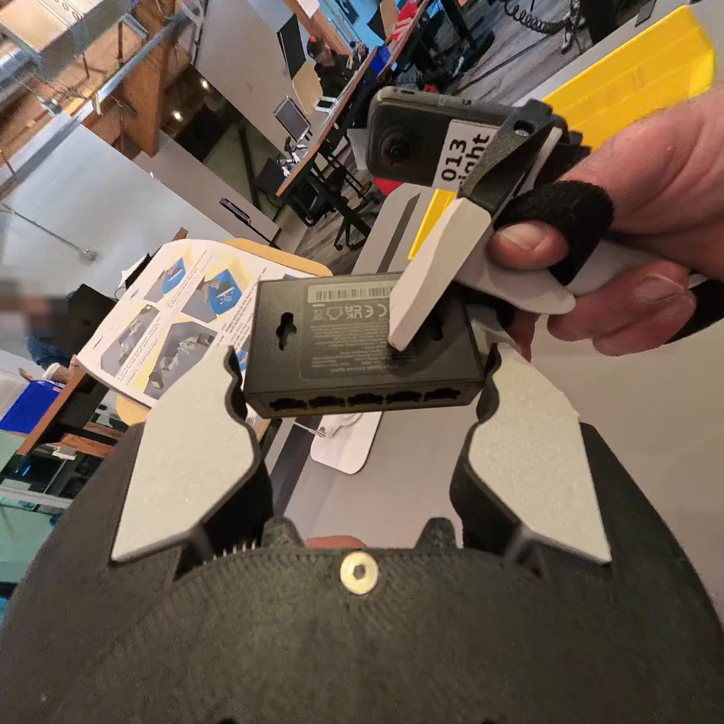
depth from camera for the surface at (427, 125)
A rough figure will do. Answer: ~7 inches
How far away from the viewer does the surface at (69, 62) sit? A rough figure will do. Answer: ~101 inches
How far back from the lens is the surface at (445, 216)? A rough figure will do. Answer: ~4 inches
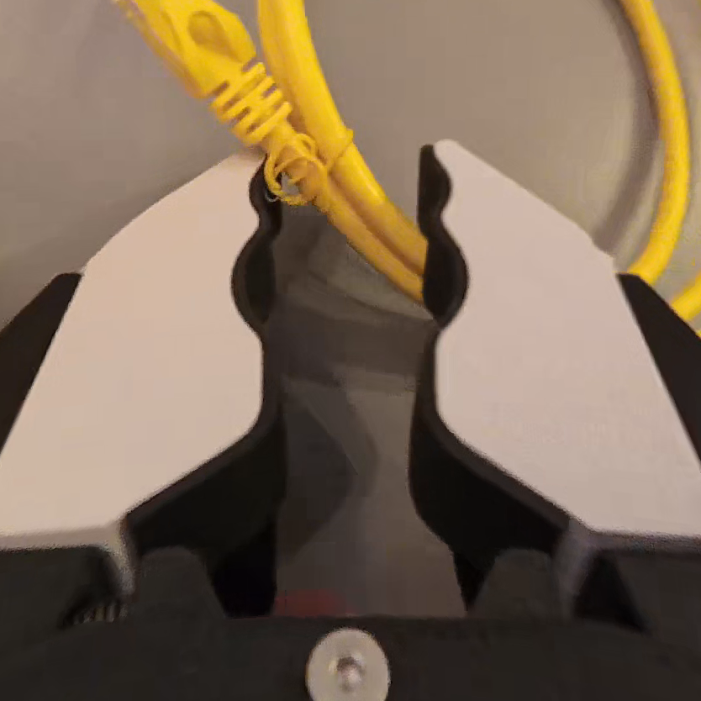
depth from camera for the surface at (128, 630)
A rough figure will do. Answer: ~2 inches
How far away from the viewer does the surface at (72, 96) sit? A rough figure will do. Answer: ~5 inches
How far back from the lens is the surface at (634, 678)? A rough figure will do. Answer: ~2 inches
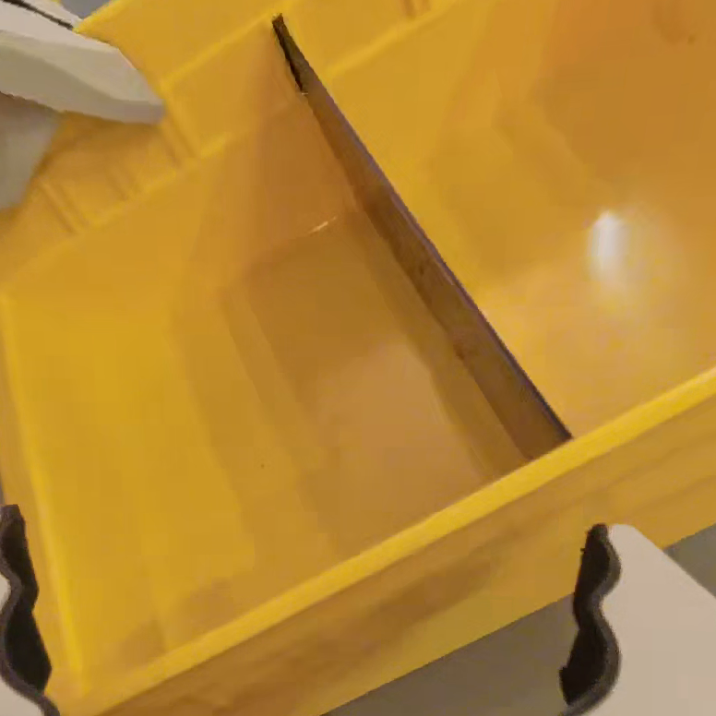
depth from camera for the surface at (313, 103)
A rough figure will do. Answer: ~11 inches
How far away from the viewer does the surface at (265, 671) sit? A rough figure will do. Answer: ~5 inches
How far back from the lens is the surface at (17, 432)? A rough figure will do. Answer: ~9 inches
